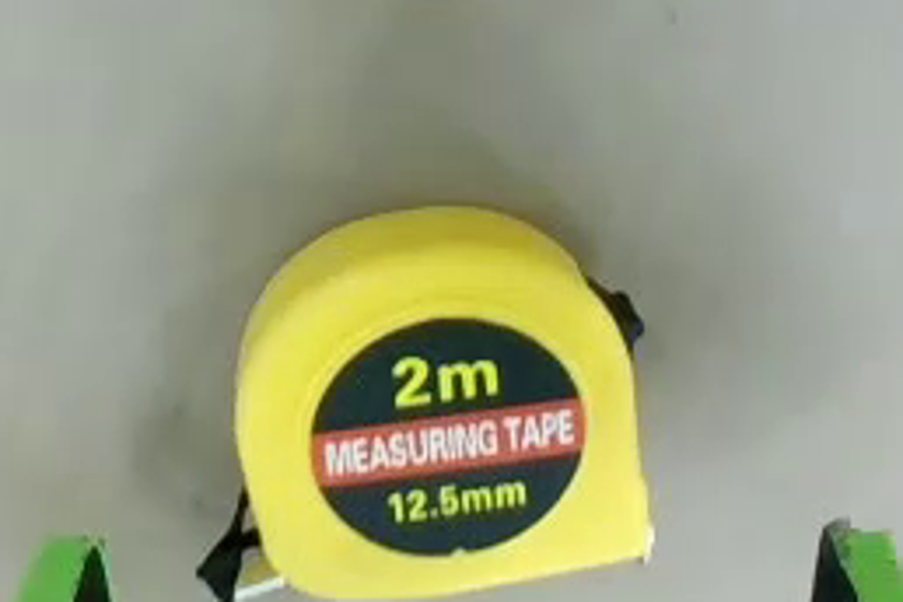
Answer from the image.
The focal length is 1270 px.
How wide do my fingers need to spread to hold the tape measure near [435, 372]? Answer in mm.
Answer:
About 57 mm
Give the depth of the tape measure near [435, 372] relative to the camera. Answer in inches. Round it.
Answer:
About 7 in
